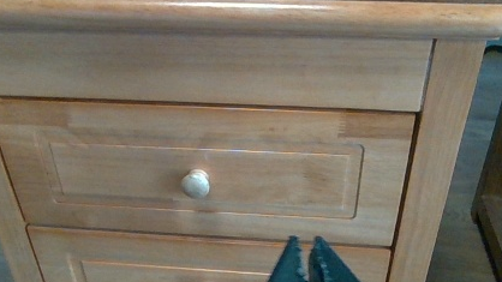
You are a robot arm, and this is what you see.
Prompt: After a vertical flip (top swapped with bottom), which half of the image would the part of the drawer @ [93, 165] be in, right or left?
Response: Left.

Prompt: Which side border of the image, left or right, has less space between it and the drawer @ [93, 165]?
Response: Left.

